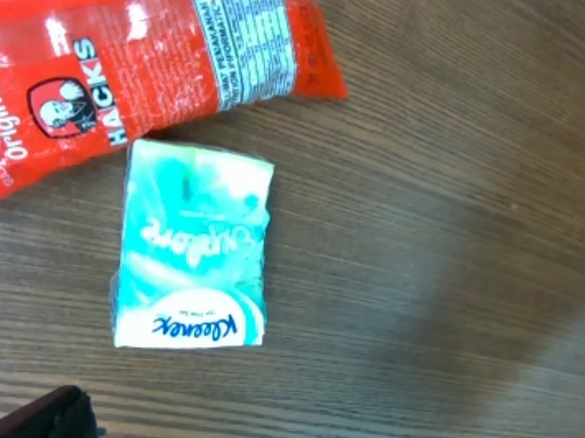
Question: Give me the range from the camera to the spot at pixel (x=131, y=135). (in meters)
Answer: roughly 0.183 meters

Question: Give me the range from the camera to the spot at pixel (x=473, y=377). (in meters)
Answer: roughly 0.293 meters

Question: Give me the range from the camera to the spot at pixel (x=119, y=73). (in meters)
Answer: roughly 0.174 meters

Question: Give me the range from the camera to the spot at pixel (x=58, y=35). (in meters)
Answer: roughly 0.165 meters

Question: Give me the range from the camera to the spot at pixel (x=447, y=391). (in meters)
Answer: roughly 0.287 meters

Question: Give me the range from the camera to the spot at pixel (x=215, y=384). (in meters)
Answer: roughly 0.237 meters

